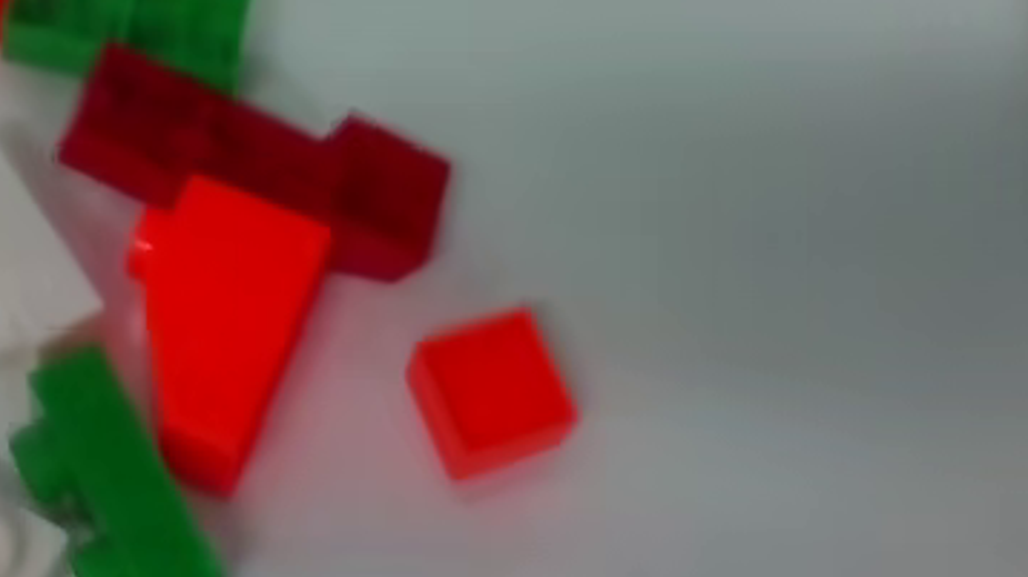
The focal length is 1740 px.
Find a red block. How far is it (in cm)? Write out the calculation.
Pixel: (486, 386)
Opposite edges: (464, 327), (518, 461)
Apparent size = √((518 − 464)² + (461 − 327)²) = 144 px
Real size ≈ 1.7 cm
Distance from the camera = focal length × real size / apparent size = 1740 × 1.7 / 144 = 20.5 cm
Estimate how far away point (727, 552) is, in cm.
21.8
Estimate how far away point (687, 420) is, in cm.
22.6
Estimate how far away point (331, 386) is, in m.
0.223
